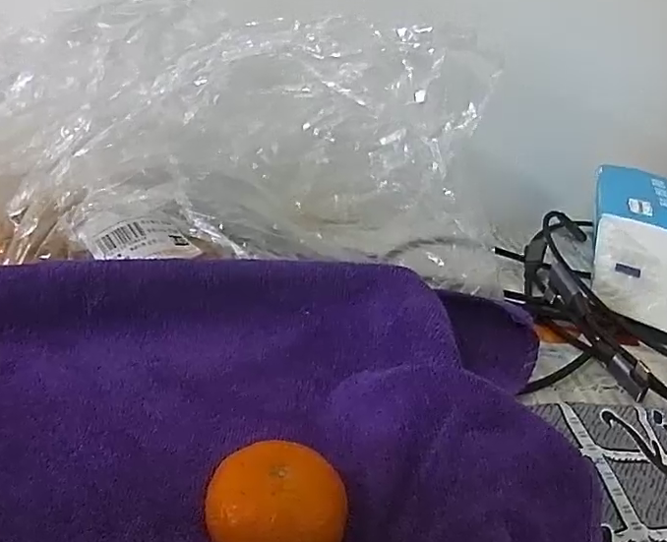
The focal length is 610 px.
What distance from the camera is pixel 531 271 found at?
1.144ft

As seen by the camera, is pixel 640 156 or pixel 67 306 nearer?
pixel 67 306

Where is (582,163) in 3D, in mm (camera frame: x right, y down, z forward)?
(198, -93, 448)

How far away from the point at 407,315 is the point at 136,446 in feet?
0.365

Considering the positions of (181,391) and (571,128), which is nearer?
(181,391)

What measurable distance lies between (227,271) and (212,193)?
63mm

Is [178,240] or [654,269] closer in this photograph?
[178,240]

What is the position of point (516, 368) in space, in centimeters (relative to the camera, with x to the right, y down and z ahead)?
(7.8, 3.6, 24.5)

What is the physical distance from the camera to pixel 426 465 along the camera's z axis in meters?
0.168

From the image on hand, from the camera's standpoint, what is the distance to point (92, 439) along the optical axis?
194 millimetres

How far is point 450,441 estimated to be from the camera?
167 mm

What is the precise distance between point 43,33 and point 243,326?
22.3 centimetres

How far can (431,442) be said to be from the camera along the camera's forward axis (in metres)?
0.172

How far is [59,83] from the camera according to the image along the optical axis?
321mm

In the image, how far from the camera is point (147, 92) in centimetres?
32.3

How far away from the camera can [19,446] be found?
186mm
